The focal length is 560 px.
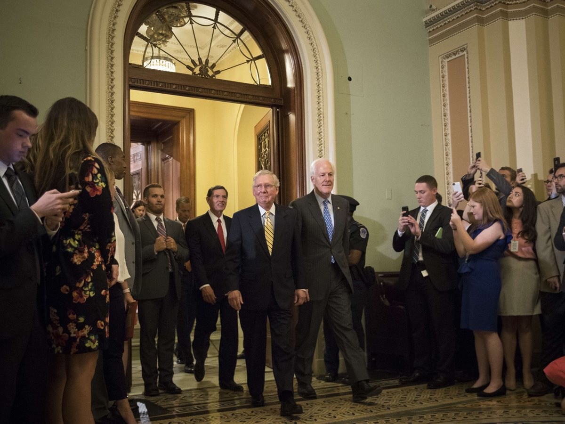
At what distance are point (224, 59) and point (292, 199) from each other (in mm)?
1452

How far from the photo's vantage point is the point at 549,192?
4.86 meters

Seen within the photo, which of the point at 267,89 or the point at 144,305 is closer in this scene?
the point at 144,305

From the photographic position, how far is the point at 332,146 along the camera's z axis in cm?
518

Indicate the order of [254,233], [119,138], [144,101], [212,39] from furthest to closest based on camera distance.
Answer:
[144,101], [212,39], [119,138], [254,233]

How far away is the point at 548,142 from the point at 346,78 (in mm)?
2003

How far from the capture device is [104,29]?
4.28 meters

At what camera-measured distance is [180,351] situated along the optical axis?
18.0 ft

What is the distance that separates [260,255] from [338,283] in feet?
1.99

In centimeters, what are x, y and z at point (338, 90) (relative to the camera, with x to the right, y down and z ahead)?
(53, -116, 535)

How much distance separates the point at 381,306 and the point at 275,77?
241cm

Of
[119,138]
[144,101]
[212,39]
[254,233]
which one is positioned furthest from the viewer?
[144,101]

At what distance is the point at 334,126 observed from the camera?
206 inches

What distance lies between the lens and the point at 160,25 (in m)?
4.94

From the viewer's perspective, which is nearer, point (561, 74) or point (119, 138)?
point (119, 138)

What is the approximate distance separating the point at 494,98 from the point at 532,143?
596 millimetres

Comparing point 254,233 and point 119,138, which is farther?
point 119,138

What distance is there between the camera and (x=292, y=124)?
5352mm

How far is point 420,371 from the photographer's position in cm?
429

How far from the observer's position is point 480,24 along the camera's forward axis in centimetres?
556

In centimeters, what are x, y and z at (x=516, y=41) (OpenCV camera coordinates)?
(229, -167, 546)

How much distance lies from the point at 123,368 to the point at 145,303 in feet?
3.91

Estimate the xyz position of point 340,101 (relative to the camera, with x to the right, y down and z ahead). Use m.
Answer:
(0.56, -1.05, 5.35)
